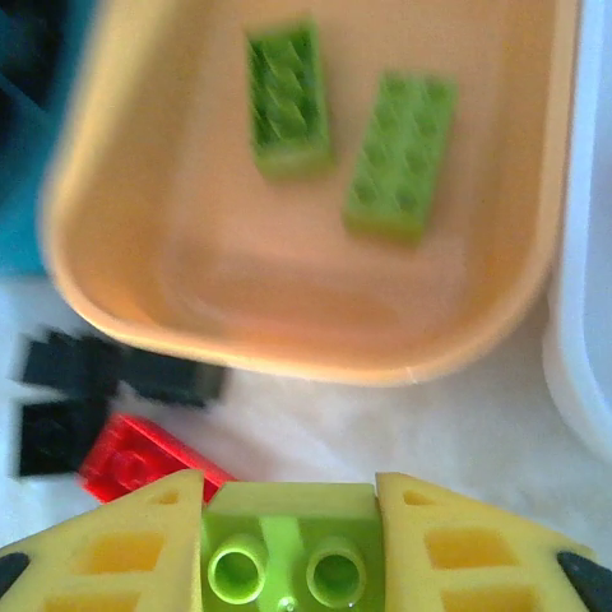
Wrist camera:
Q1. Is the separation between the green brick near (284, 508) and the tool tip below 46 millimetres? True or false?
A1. true

